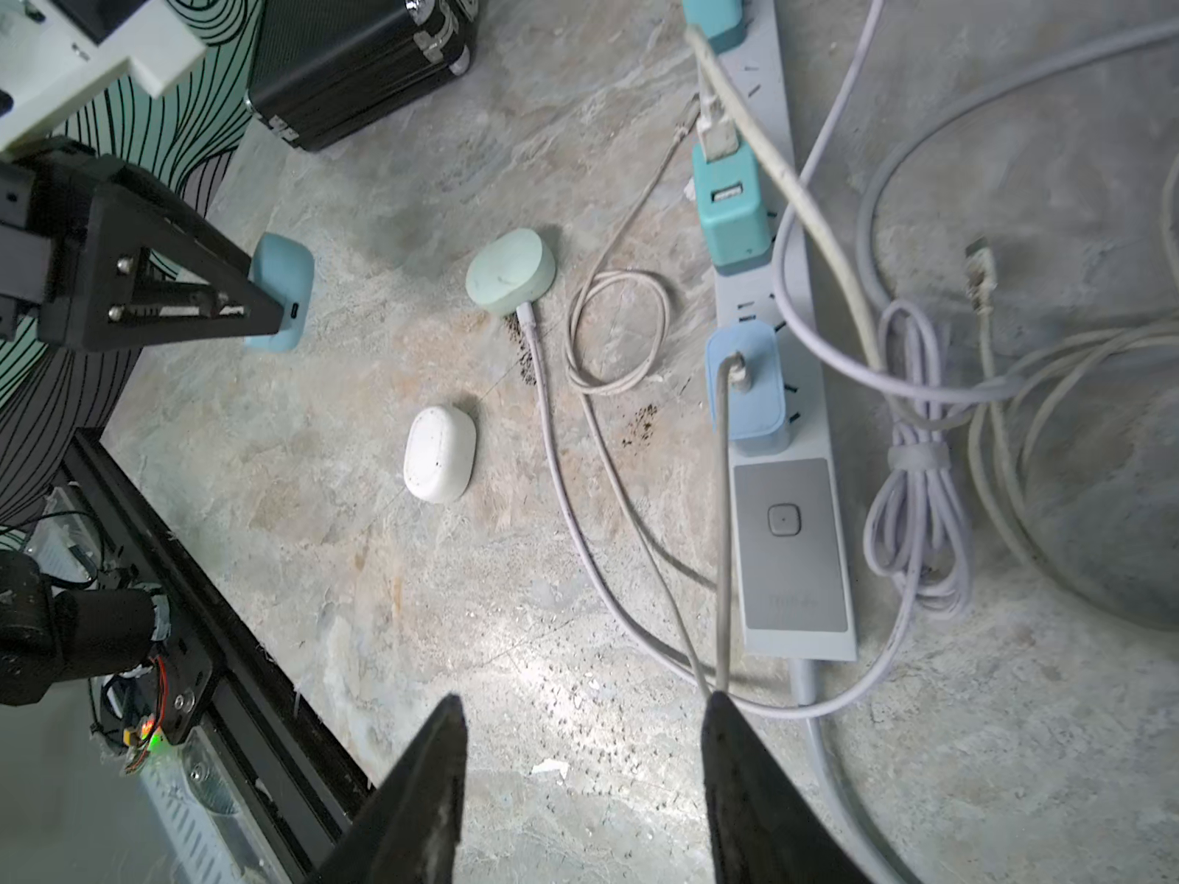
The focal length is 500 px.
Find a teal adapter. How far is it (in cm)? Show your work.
Pixel: (723, 179)
Edges: (699, 212), (762, 200)
Apparent size = √((762 - 699)² + (212 - 200)²) = 64 px
True size ≈ 2.5 cm
Depth = focal length × true size / apparent size = 500 × 2.5 / 64 = 19.5 cm
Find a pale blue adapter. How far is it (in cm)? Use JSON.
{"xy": [758, 425], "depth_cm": 18.3}
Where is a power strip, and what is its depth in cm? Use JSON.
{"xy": [792, 566], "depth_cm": 20.6}
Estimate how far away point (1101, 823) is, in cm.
17.6
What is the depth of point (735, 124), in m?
0.20
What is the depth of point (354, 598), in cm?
34.8
